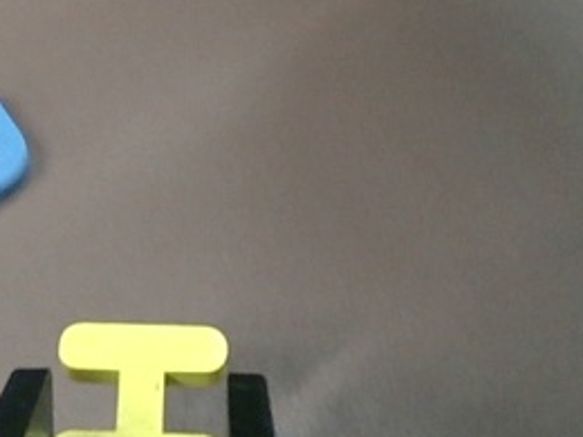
Q1. In the actual world, point (348,175) is how far from point (507,155) (mm)? No need to be exact. Don't use digits.
A1. forty-six millimetres

Q2. Depth of point (115,5) from the viewer (mm)? No need to be exact. Don't use digits.
A2. two hundred sixty-five millimetres

Q3. Not the pixel distance, the real one: how far is point (72,339) from point (115,5) (mm)? No need to be exact. Don't use digits.
A3. one hundred thirty-eight millimetres

Q4. Need the closer of point (395,126) and point (19,263) to the camera.
A4. point (19,263)

Q5. Taking 300 millimetres as the threshold, is point (72,339) beyond it from the camera?
A5. no

Q6. What distance is point (348,175) from the camera at (mm)? No need to be exact. Don't use digits.
A6. two hundred forty-two millimetres

Q7. depth from camera for point (209,247)
[mm] No need to be exact. Don't use digits.
A7. two hundred twenty-five millimetres

